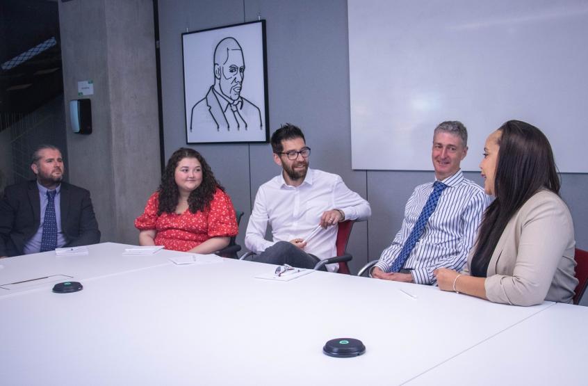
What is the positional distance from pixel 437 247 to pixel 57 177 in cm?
282

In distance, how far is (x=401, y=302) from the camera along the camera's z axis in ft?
6.64

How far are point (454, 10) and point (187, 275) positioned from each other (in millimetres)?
2589

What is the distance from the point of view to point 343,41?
176 inches

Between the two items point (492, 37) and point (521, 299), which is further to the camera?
point (492, 37)

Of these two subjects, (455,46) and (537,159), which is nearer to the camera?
(537,159)

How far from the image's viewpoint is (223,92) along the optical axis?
5211 mm

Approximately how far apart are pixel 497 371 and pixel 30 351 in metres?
1.28

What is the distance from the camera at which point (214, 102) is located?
5.30 m

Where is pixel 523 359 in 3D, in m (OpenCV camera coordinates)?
(0.57, 0.41, 1.43)

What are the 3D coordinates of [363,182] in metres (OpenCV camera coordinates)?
(0.54, -0.08, 4.46)

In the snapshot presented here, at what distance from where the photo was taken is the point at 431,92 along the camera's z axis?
13.2 feet

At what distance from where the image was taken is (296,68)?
187 inches

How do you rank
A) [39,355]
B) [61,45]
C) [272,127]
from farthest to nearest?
[61,45] > [272,127] > [39,355]

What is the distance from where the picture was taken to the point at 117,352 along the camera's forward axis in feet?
5.31

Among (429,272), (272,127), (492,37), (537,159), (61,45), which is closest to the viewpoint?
(537,159)

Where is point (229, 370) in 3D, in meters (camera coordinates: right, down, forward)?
(-0.16, 0.45, 1.45)

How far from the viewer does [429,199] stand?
3.18 meters

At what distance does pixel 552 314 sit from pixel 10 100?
646 centimetres

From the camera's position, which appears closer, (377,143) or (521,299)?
(521,299)

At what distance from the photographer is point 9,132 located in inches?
255

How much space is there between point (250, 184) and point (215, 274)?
2.61 meters

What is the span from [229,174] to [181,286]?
2.98 m
